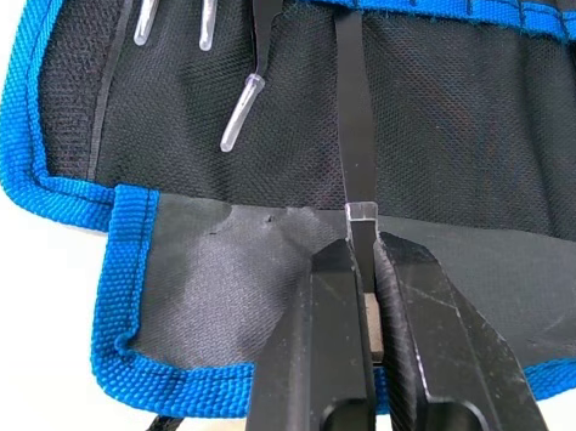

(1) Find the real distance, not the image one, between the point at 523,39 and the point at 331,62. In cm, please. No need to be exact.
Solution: 7 centimeters.
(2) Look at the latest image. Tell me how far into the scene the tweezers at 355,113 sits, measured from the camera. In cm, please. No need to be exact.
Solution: 13 centimeters.
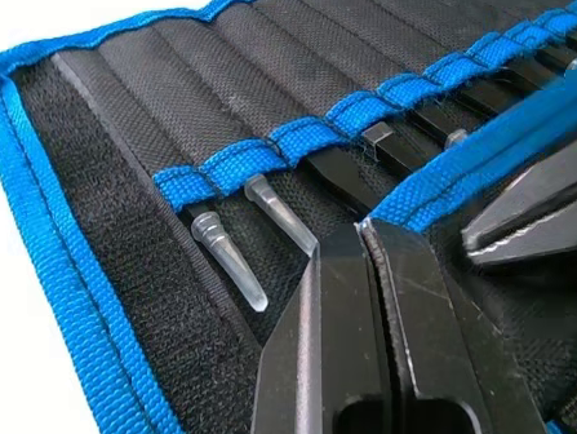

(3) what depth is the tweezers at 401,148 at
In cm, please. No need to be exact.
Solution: 13 centimeters.
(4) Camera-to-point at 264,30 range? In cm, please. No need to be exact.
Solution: 17 centimeters.
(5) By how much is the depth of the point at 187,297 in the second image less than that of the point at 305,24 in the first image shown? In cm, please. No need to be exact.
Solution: 4 centimeters.
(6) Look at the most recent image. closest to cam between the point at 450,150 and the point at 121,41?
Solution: The point at 450,150.
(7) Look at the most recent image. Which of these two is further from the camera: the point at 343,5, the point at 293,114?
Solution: The point at 343,5.
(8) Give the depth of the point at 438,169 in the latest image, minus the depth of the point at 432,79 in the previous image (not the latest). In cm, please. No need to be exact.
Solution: -2 centimeters.
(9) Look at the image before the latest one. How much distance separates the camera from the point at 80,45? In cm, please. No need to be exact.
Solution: 12 centimeters.
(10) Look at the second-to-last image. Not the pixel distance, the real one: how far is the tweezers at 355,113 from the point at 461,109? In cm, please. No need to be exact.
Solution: 4 centimeters.
